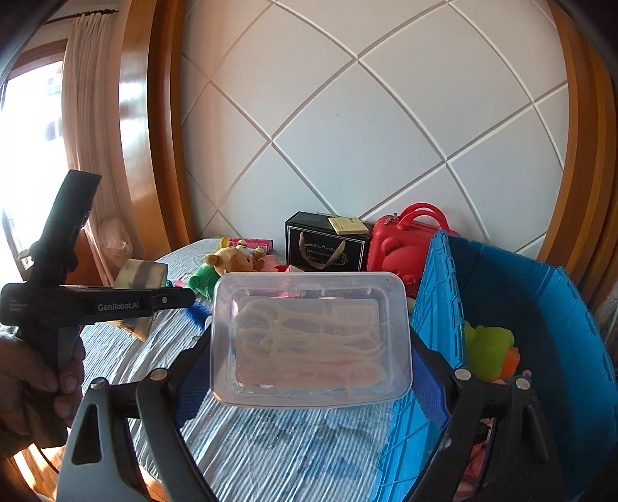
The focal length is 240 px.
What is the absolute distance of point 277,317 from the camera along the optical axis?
3.76 inches

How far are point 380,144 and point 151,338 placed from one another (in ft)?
2.97

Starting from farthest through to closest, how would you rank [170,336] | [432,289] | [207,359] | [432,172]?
[432,172] → [170,336] → [432,289] → [207,359]

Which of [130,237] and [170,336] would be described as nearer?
[170,336]

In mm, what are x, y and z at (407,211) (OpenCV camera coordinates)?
(298, -152, 663)

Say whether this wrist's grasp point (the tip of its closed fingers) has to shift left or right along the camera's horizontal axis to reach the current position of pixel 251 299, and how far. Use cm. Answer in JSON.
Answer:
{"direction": "left", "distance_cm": 2.5}

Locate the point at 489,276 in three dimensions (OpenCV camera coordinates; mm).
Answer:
(447, 36, 465)

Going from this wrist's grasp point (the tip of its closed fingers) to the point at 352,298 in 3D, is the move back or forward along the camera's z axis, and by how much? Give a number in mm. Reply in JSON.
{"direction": "back", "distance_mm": 31}

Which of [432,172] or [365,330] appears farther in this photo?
[432,172]

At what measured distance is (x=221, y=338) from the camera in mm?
92

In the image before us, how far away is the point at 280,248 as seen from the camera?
1.00m

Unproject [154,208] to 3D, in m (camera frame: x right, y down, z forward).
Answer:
(-0.759, -0.261, 0.972)

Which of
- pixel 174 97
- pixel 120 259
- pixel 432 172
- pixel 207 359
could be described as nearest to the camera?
pixel 207 359

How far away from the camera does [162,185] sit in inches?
36.28

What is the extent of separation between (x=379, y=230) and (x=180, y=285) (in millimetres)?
652

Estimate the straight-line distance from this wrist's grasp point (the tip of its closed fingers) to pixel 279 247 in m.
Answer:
0.89

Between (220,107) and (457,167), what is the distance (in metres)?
0.89

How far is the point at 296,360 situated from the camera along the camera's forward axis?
3.49 inches

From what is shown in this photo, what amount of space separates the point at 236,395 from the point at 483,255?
1.914 ft

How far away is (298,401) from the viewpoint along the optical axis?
82mm

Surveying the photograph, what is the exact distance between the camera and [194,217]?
1.09 metres

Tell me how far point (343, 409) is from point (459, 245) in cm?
45.3

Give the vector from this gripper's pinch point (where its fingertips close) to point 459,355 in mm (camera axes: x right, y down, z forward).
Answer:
(159, 64, 73)

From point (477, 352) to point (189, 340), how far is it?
71.6 cm

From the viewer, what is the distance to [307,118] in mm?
691

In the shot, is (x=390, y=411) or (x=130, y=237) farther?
(x=130, y=237)

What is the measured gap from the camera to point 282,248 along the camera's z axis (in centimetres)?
99.8
